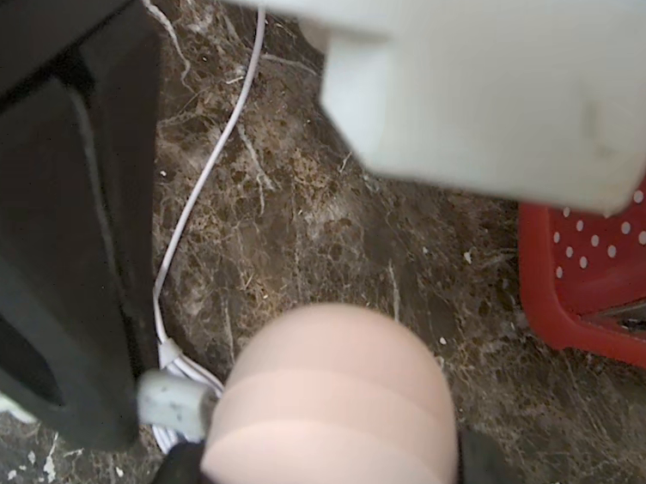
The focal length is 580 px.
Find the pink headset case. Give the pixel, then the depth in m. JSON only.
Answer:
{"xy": [337, 432], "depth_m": 0.087}

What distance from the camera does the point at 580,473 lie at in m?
0.38

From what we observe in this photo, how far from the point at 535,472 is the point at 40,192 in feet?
1.21

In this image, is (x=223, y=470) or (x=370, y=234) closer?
(x=223, y=470)

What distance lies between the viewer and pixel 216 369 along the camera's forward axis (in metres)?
0.34

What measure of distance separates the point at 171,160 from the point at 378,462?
30.9 cm

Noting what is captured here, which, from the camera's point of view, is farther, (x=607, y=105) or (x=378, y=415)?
(x=378, y=415)

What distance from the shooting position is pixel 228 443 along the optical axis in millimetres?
92

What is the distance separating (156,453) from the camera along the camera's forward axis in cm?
32.8

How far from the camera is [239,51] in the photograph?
39.8 centimetres

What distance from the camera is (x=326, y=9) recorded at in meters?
0.04

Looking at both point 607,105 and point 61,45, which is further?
point 61,45

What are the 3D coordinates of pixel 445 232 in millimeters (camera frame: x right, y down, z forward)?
(85, -9, 401)

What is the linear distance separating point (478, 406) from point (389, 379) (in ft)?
1.00

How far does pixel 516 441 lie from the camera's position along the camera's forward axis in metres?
0.38

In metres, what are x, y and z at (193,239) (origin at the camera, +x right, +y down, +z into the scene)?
(-0.079, -0.004, 0.359)

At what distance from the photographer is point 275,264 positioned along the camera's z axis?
368mm
